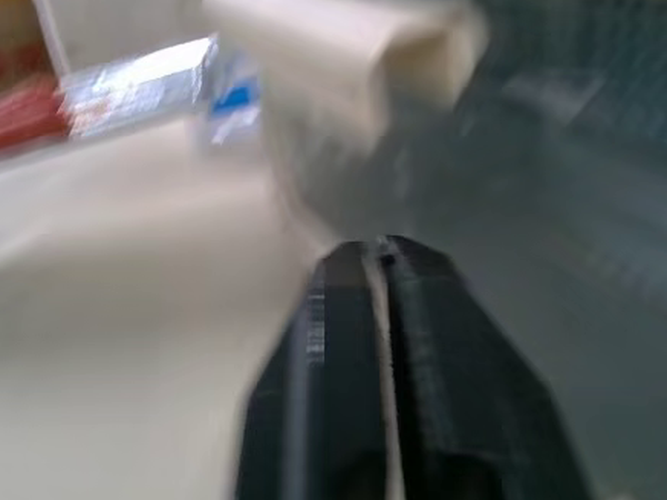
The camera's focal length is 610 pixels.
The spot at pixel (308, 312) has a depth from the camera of 3.0 inches.
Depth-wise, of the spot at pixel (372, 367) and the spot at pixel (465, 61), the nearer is the spot at pixel (372, 367).
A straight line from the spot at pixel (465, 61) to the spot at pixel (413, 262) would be 3.0 inches long.
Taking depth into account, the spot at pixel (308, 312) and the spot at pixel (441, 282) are 0.7 inches apart.
